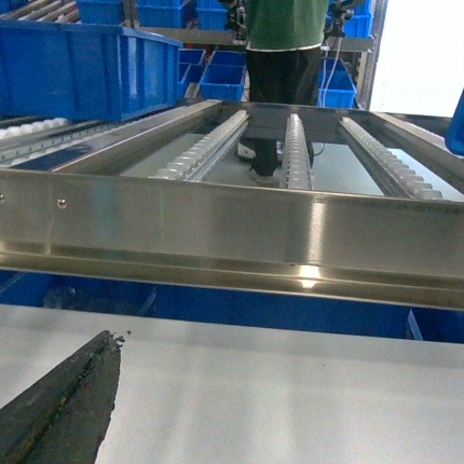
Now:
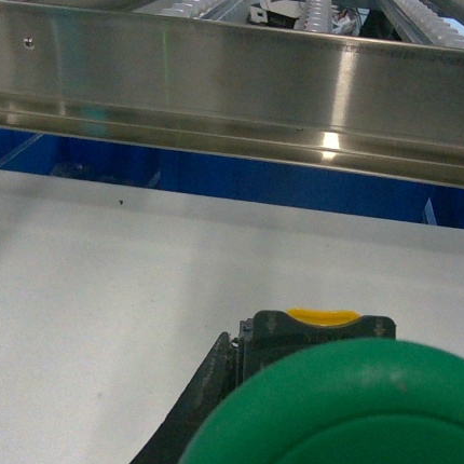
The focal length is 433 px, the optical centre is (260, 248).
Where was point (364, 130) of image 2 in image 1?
[344, 262]
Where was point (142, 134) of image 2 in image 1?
[154, 273]
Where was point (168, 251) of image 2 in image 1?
[175, 378]
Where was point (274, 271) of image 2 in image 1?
[275, 393]
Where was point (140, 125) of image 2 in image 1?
[153, 266]
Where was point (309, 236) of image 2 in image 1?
[305, 357]
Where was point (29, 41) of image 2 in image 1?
[62, 201]
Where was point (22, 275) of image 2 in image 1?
hidden
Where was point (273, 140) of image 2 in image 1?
[269, 274]
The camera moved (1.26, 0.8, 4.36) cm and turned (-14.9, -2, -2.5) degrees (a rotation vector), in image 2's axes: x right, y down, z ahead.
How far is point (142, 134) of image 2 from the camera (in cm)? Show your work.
Match in image 1: (154, 273)
Lens distortion: small
Corrected for the turn = (154, 273) rotated by (14.9, 2, 2.5) degrees = (169, 155)
Disparity in x = 169 − 142 = 27 px
Pixels from centre = 169 − 260 = -91 px
Depth = (focal length × move right − pixels from centre × move ahead) / disparity = (433 × 1.26 − (-91) × 4.36) / 27 = (545.58 − (-396.76)) / 27 = 942.34 / 27 = 34.9 cm
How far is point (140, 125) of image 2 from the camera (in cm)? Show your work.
Match in image 1: (153, 266)
Lens distortion: small
Corrected for the turn = (153, 266) rotated by (14.9, 2, 2.5) degrees = (168, 148)
Disparity in x = 168 − 140 = 28 px
Pixels from centre = 168 − 260 = -92 px
Depth = (focal length × move right − pixels from centre × move ahead) / disparity = (433 × 1.26 − (-92) × 4.36) / 28 = (545.58 − (-401.12)) / 28 = 946.7 / 28 = 33.8 cm
